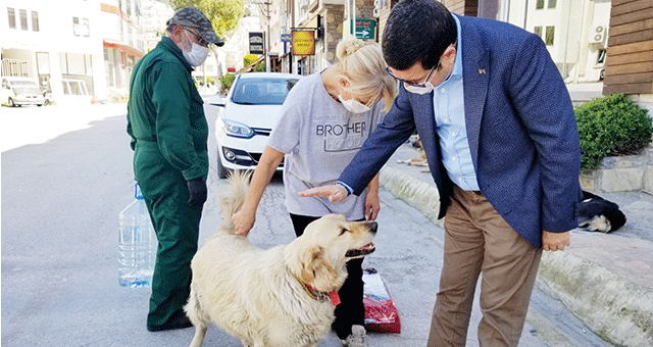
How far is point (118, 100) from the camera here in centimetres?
4631

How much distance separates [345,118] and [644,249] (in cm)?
300

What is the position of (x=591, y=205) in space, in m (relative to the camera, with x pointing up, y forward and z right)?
(-0.33, 4.61, 2.68)

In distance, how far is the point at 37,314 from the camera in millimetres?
3600

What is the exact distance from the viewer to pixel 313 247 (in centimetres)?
236

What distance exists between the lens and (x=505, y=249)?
2.10 meters

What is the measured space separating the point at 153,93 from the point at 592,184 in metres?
5.81

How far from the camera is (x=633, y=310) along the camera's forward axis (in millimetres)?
2943

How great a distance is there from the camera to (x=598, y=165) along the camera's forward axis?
20.0ft

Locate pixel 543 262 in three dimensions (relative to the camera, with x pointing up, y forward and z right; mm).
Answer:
(-778, 3961, 1890)

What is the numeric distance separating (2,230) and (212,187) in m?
3.09

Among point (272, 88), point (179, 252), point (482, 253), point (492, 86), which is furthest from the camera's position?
point (272, 88)

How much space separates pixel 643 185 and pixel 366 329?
4.92 m

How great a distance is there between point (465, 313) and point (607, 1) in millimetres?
7351

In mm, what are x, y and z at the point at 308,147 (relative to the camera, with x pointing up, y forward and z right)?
(162, 2832, -111)

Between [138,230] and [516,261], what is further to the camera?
[138,230]

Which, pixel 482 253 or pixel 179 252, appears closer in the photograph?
pixel 482 253

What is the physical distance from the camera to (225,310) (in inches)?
106

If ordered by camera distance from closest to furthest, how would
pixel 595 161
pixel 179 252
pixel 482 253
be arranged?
pixel 482 253
pixel 179 252
pixel 595 161

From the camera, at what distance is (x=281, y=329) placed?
2.47 m

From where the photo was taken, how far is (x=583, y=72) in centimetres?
824

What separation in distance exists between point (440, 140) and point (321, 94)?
86 cm

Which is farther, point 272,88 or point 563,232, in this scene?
point 272,88
